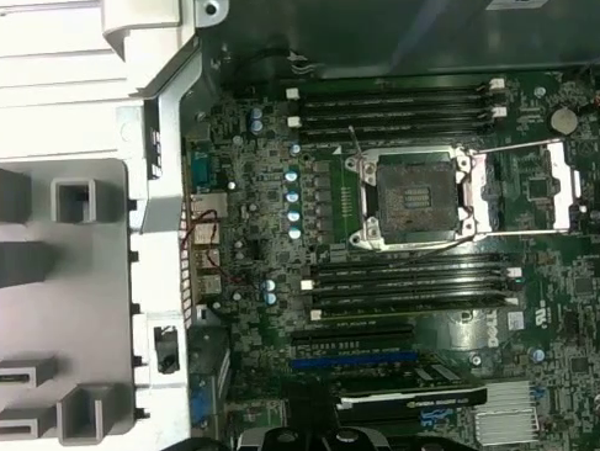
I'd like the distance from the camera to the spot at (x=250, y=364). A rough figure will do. ~36 cm
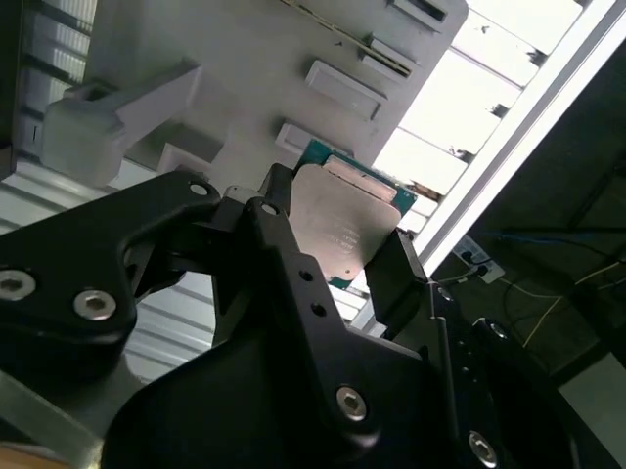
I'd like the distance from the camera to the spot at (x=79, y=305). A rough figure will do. ~6 cm
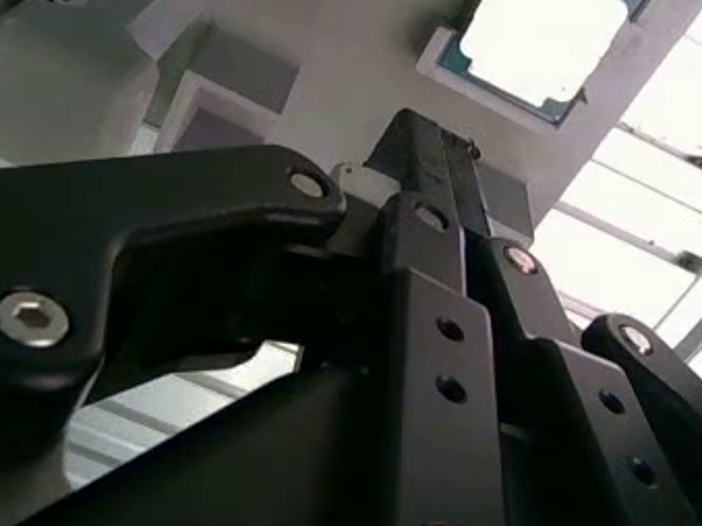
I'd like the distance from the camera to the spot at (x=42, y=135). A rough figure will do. ~15 cm
